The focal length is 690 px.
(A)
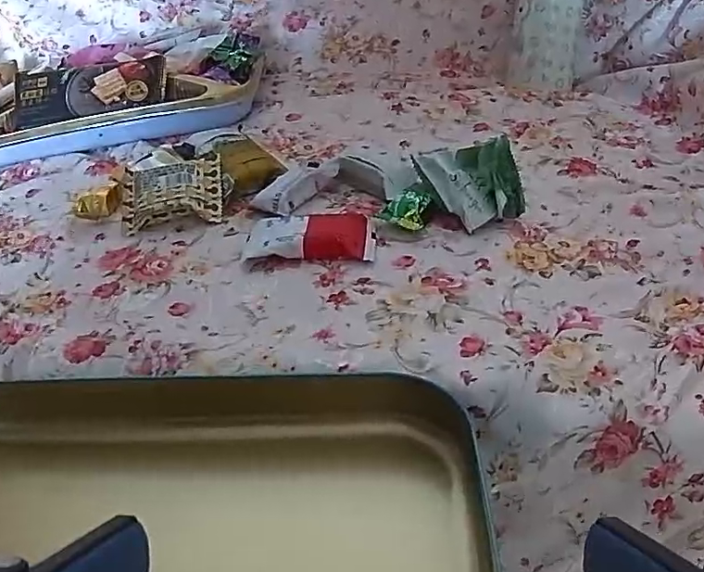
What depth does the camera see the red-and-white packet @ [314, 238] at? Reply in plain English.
The camera is 401 millimeters from the red-and-white packet @ [314, 238].
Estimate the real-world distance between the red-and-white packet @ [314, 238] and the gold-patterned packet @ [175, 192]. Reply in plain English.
About 109 millimeters.
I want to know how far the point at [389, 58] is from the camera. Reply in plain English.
707 millimeters, roughly.
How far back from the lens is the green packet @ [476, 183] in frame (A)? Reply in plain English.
417 millimeters, roughly.
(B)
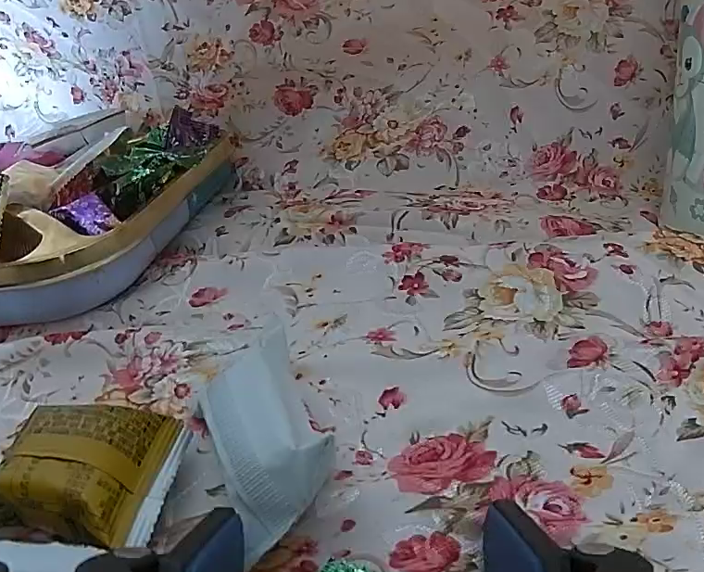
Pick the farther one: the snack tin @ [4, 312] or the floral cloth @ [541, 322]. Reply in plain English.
The snack tin is more distant.
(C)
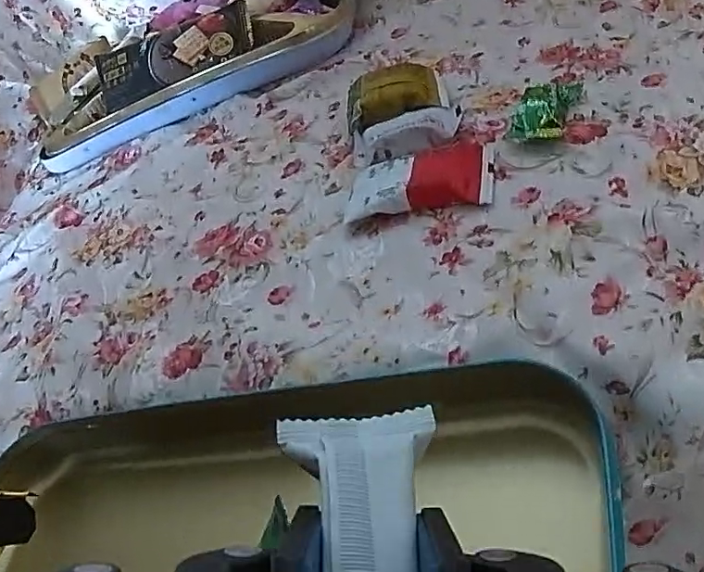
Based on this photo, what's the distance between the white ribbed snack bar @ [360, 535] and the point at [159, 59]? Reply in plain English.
I get 493 millimeters.
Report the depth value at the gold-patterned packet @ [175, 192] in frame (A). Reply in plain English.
The gold-patterned packet @ [175, 192] in frame (A) sits about 444 millimeters away.
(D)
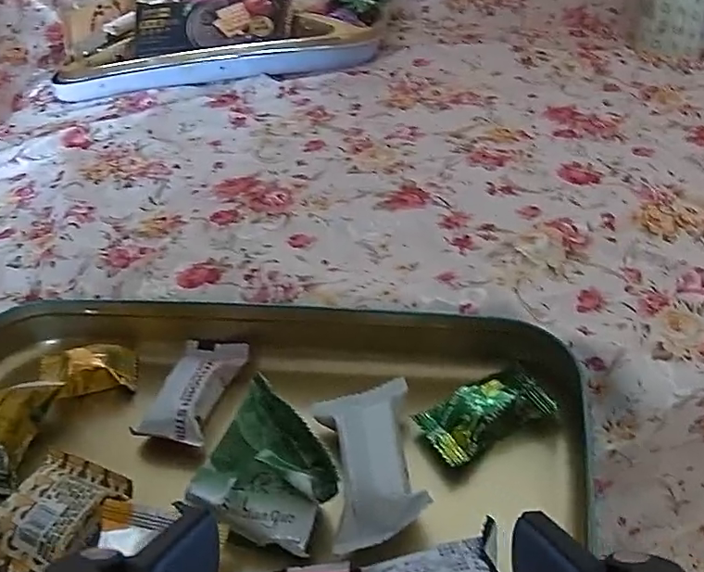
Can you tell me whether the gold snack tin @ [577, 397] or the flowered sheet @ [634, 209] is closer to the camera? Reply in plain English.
The closer one is the gold snack tin.
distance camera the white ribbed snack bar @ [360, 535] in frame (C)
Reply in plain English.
I'd estimate 117 millimeters.
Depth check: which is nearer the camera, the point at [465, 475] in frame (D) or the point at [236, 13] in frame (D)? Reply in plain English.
Going with the point at [465, 475] in frame (D).
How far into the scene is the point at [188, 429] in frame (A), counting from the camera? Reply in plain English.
Its depth is about 322 millimeters.
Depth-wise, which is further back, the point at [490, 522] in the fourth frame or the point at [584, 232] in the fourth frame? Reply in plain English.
the point at [584, 232] in the fourth frame
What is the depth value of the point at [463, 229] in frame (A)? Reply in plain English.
Around 424 millimeters.
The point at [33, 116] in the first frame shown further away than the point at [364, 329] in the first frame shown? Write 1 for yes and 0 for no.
1
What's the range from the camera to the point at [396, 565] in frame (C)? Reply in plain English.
It's roughly 113 millimeters from the lens.
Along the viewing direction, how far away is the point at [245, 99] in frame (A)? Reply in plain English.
Around 567 millimeters.
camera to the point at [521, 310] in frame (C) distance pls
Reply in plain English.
270 millimeters from the camera.
